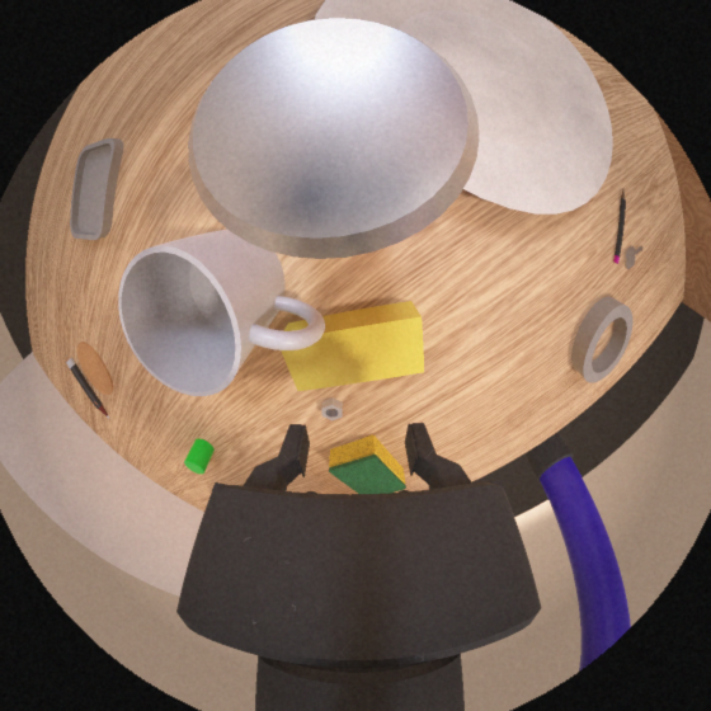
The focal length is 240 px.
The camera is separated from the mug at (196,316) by 6.6 inches.
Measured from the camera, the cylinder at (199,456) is 10.0 inches away.
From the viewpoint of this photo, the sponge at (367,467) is 9.4 inches away.
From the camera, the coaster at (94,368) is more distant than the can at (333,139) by 7.3 inches.
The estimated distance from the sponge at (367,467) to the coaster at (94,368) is 16.7 inches.
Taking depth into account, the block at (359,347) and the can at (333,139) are 5.5 inches apart.
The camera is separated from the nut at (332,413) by 9.2 inches.
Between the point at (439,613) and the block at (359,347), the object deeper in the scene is the block at (359,347).
